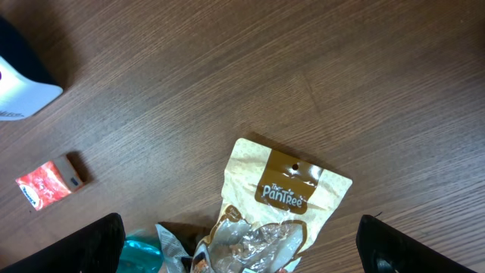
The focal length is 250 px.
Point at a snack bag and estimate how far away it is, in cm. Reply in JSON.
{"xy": [283, 194], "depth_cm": 29.3}
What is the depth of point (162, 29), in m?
0.294
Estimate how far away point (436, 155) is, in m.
0.290
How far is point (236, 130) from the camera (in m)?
0.311
